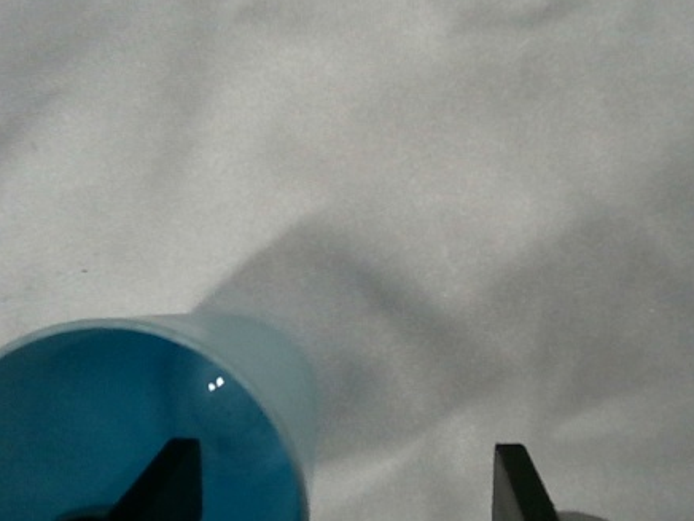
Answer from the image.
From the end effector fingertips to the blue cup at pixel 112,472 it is 2.6 inches.
